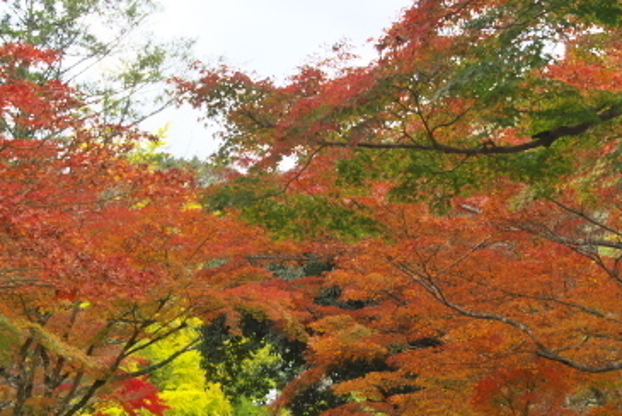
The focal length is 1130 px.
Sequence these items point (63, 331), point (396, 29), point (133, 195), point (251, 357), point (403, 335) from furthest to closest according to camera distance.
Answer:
point (251, 357), point (403, 335), point (63, 331), point (133, 195), point (396, 29)

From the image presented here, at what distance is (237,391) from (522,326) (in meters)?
12.7

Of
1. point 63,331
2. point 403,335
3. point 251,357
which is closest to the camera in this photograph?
point 63,331

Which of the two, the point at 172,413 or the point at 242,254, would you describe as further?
the point at 172,413

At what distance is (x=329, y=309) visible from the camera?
18.8m

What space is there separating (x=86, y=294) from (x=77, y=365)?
16.6ft

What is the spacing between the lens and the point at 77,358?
13.1 meters

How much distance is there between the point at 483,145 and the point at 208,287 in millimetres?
5386

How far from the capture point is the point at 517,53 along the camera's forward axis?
27.0ft

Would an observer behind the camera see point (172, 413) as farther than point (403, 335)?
Yes

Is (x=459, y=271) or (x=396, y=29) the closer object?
(x=396, y=29)

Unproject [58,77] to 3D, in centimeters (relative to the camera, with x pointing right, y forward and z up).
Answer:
(-419, 1851, 216)

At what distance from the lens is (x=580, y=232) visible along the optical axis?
39.8 ft

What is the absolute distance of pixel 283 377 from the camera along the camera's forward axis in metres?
23.2

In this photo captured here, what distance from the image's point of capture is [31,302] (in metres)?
13.5

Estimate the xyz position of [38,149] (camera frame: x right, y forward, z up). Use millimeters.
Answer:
(-2681, 10928, 578)

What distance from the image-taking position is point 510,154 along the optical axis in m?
9.68

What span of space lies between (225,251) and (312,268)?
6.56 metres

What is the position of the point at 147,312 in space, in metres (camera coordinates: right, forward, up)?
(-2.11, 14.37, -1.35)

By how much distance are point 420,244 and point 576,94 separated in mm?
3582

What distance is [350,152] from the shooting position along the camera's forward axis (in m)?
10.1

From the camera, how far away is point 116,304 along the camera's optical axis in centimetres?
1364

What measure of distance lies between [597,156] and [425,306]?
12.1 ft
